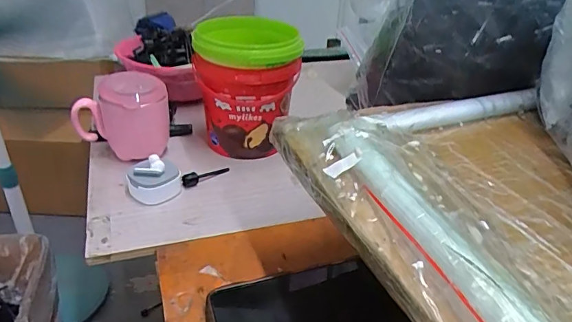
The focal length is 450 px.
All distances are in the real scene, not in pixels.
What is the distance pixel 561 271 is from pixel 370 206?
0.347 feet

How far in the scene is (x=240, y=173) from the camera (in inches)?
22.45

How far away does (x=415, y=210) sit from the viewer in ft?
0.84

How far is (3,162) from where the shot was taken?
1.05m

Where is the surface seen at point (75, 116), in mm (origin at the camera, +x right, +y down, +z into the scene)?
(-251, -53, 533)

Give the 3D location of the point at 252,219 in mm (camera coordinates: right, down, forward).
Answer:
(-36, 64, 487)

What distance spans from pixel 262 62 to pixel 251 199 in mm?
159

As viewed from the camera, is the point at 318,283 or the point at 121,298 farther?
the point at 121,298

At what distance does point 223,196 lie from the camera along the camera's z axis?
52.4 centimetres

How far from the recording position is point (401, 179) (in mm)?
285

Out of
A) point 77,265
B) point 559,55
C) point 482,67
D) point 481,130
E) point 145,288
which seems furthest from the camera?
point 145,288

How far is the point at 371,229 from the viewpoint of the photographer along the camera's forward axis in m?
0.26

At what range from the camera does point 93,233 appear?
0.46m

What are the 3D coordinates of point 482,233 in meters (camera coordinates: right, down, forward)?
(0.112, 0.041, 0.254)

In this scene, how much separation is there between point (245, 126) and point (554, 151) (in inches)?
13.38

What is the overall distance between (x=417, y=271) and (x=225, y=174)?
366mm

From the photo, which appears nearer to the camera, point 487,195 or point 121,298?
point 487,195

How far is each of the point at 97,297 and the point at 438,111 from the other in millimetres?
1179

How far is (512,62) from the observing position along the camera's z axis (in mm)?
418

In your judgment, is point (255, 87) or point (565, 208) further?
point (255, 87)

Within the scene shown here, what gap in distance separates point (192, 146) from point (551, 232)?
0.47 metres

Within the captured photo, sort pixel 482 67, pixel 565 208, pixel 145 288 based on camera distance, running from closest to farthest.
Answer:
1. pixel 565 208
2. pixel 482 67
3. pixel 145 288

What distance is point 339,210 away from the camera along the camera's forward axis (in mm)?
283
